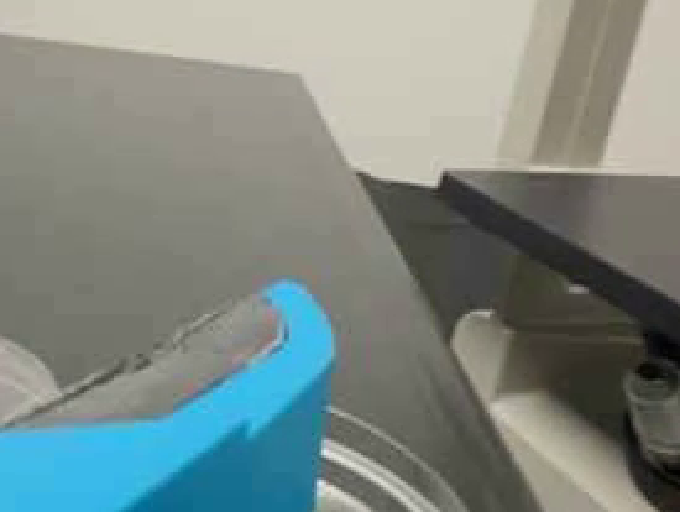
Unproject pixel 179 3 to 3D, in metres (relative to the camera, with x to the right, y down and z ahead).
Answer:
(-0.158, -0.251, 1.046)

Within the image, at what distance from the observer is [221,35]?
3.485 feet

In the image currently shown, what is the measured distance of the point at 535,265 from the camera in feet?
1.445

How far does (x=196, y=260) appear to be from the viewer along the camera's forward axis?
348mm

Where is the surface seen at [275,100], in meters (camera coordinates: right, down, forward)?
(-0.035, -0.087, 0.600)

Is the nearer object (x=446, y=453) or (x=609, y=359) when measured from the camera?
(x=446, y=453)

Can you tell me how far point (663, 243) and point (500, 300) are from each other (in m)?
0.083

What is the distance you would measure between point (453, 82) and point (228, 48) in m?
0.231

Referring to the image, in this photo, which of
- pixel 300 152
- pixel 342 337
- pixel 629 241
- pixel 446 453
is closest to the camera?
pixel 446 453

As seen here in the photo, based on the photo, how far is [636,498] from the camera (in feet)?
1.307

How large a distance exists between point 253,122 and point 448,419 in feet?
0.951

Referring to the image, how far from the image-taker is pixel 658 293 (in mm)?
332

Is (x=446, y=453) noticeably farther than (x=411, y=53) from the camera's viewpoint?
No

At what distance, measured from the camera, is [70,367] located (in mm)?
265

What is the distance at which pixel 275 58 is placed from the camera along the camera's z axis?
107.8 centimetres

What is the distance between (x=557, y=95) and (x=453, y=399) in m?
0.219

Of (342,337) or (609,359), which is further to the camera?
(609,359)

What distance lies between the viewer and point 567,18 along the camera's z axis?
46.1 centimetres

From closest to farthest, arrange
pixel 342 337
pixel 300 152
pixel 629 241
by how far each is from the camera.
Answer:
pixel 342 337
pixel 629 241
pixel 300 152

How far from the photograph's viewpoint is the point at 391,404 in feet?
0.929

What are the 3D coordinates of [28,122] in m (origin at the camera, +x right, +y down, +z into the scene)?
(-0.139, -0.060, 0.467)

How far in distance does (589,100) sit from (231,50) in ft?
2.098

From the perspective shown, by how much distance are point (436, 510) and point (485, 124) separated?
0.953m
